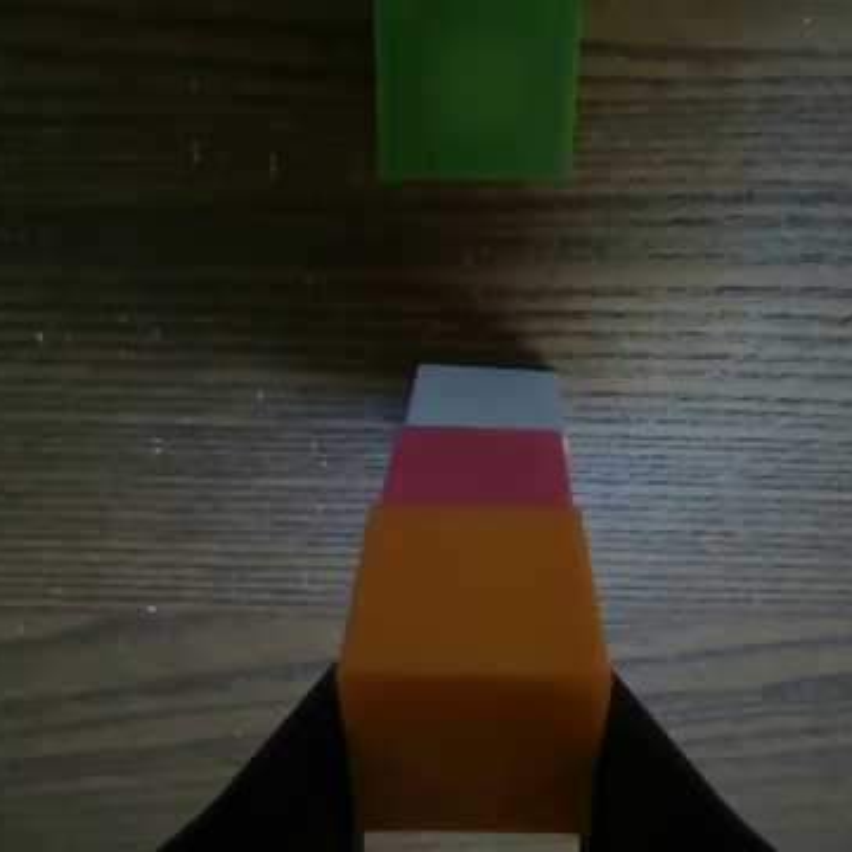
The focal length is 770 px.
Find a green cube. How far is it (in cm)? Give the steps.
Location: (474, 55)
Edges: (379, 89), (573, 89)
Span in the image = 573 - 379 = 194 px
Physical span: about 2.5 cm
Depth = focal length * physical span / span in the image = 770 * 2.5 / 194 = 9.9 cm
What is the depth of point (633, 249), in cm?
13.2
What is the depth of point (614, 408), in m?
0.145
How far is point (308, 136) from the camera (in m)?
0.125
